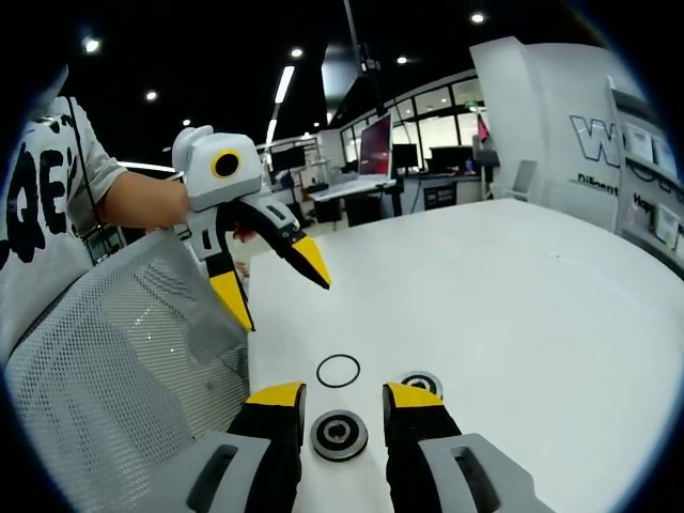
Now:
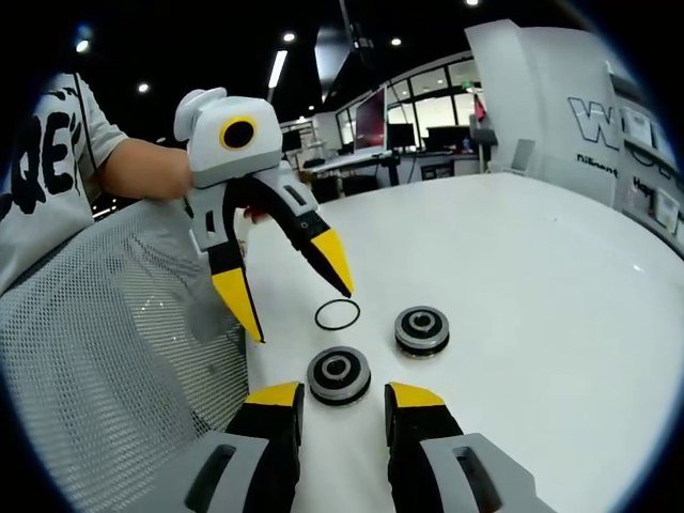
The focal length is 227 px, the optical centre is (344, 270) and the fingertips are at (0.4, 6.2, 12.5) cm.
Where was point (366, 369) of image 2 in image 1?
[363, 430]
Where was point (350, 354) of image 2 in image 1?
[349, 418]
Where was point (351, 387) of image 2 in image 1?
[351, 449]
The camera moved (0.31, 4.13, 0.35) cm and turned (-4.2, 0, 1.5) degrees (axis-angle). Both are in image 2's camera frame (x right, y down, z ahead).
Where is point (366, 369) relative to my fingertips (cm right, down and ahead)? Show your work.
In image 1: (363, 430)
Lens distortion: too large to triangulate
Depth ≈ 13.5 cm
Right of the camera ≈ 1.4 cm
Down from the camera ≈ 6.3 cm
Offset = (right, down, depth) − fingertips = (1.4, 6.3, 13.5) − (0.4, 6.2, 12.5) = (1.0, 0.1, 1.0) cm
Is that point where the fingertips would close? maybe
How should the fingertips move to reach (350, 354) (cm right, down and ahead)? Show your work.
In image 1: (349, 418)
Lens distortion: too large to triangulate
Depth ≈ 14.6 cm
Right of the camera ≈ 0.4 cm
Down from the camera ≈ 5.6 cm
Offset = (right, down, depth) − fingertips = (0.4, 5.6, 14.6) − (0.4, 6.2, 12.5) = (0.0, -0.6, 2.1) cm
Is that point where the fingertips would close? no
